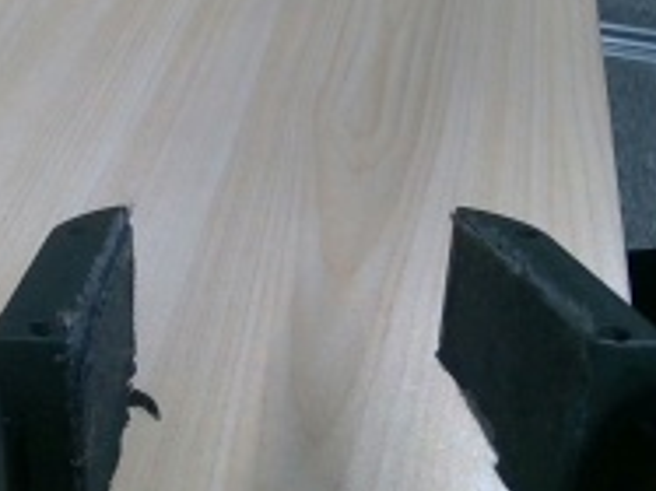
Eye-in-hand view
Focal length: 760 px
Pixel x=363, y=89 is it farther from camera than pixel x=247, y=377? (Y/N)
=> Y
Distance of pixel x=68, y=212 from the lens in inches?
=> 7.8 inches
From this vantage point, how far off is pixel x=398, y=412 in inches?
=> 6.8 inches
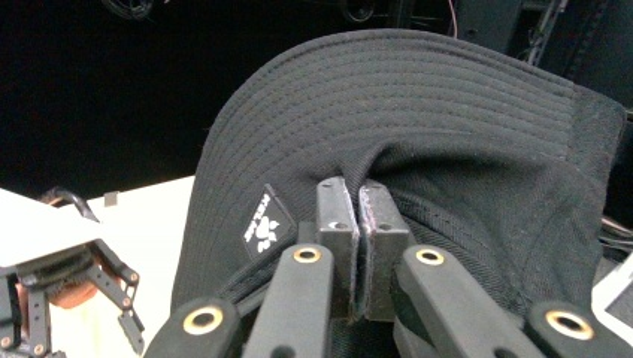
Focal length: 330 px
Pixel x=399, y=121 is it farther from camera than pixel x=212, y=99? (Y/N)
=> N
Distance of pixel x=96, y=243 from the lens in inches?
=> 11.6 inches
From this vantage point, how far off is pixel x=185, y=120 in inches?
=> 47.0 inches
